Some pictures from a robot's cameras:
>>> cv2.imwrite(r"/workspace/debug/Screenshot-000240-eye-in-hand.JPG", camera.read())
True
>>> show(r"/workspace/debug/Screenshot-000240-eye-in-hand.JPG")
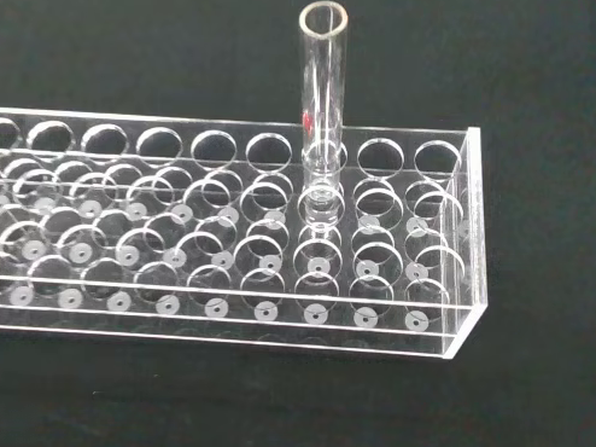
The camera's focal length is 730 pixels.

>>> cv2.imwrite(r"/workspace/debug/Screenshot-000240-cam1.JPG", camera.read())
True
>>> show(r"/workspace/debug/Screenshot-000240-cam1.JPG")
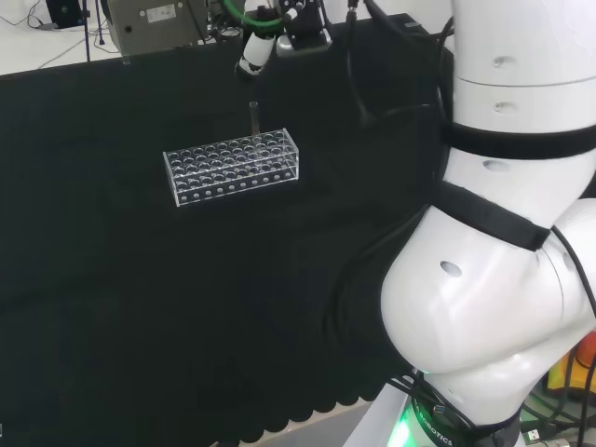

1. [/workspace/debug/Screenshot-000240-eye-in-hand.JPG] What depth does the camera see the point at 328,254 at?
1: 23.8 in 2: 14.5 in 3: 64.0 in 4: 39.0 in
2
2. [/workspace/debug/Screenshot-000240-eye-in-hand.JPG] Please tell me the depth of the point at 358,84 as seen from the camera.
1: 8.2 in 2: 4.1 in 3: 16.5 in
3
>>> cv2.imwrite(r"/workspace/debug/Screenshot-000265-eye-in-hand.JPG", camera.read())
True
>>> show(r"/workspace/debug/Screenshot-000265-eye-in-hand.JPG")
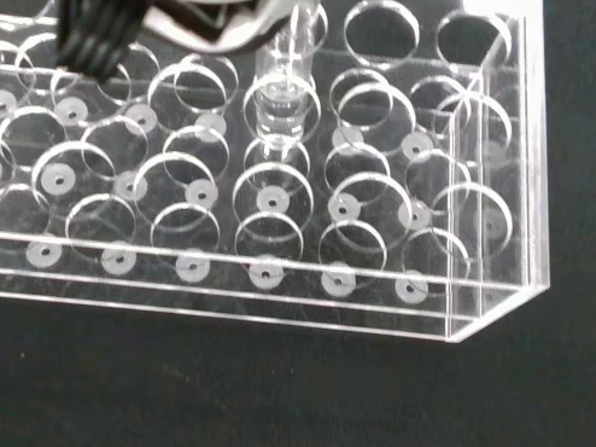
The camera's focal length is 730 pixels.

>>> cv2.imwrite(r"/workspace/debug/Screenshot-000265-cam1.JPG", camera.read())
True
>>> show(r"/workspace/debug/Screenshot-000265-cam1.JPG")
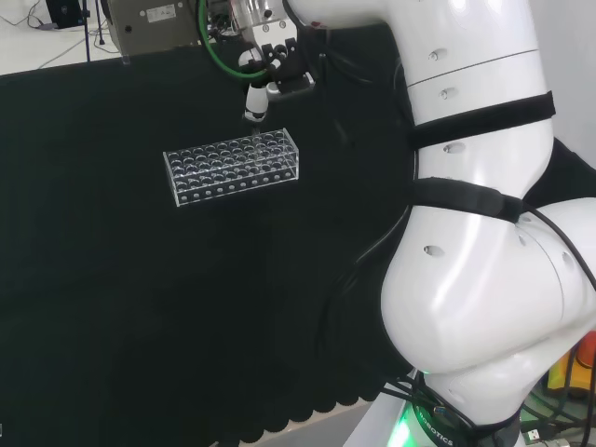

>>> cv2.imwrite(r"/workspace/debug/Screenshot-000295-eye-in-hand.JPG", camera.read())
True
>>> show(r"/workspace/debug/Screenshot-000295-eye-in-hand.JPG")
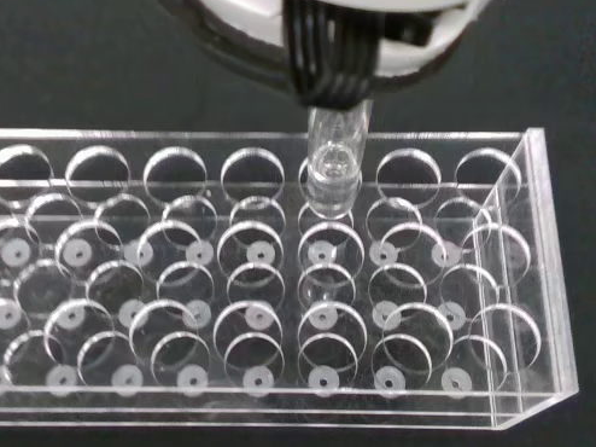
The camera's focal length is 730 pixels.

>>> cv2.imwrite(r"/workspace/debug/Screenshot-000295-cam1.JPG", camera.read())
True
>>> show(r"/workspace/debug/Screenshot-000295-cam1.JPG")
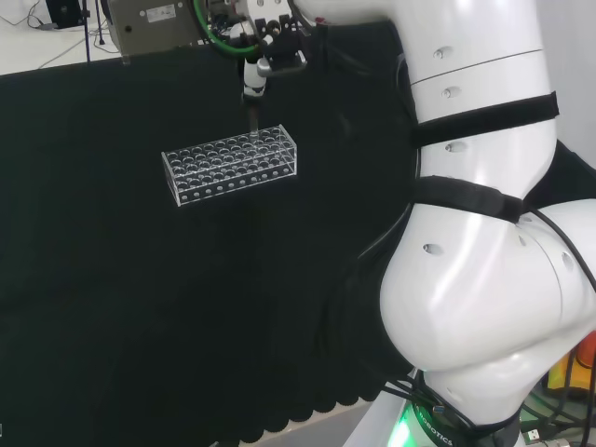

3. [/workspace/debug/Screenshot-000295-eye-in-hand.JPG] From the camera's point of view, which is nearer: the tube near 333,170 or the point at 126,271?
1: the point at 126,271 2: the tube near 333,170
2
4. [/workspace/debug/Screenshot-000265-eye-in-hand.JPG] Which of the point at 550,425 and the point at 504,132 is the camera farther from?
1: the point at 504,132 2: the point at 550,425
2
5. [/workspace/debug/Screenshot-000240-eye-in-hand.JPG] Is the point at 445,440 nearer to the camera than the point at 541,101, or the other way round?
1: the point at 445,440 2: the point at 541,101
1
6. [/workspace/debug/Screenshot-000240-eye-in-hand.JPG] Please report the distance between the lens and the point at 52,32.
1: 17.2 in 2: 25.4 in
1
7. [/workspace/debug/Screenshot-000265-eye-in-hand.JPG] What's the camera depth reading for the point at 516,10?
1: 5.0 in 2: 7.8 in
2
